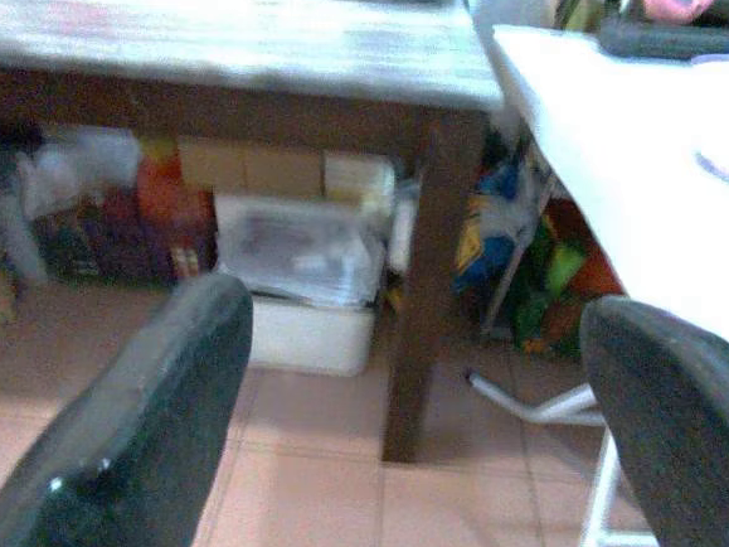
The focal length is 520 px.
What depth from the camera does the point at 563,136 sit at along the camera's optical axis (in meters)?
0.460

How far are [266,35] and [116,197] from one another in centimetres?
77.1

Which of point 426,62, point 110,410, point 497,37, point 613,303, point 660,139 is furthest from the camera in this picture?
point 497,37

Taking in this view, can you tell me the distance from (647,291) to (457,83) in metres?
0.286

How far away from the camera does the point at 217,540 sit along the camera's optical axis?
0.851 metres

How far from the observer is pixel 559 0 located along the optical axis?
1.004m

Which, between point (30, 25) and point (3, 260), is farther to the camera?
point (3, 260)

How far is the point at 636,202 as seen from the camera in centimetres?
33.2

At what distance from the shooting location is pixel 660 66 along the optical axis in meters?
0.624

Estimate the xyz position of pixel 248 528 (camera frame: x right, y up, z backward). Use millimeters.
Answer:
(-195, -429, -866)

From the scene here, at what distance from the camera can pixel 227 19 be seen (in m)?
0.646

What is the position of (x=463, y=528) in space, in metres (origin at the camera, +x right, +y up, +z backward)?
(0.173, -0.442, -0.880)

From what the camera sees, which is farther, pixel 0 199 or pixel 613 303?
pixel 0 199

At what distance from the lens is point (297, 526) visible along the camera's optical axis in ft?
2.857

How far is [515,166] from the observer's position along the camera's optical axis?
949 mm

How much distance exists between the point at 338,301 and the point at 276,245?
184mm

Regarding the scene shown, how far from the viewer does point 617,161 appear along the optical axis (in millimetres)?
368

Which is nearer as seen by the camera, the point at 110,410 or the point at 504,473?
the point at 110,410

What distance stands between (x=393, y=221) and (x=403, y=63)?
1.850 ft

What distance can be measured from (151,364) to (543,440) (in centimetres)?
108.6

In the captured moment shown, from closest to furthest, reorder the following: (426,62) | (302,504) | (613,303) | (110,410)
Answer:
(110,410), (613,303), (426,62), (302,504)

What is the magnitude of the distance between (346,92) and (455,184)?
163 millimetres

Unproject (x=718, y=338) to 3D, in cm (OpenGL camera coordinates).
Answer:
(5.3, -1.0, -7.4)
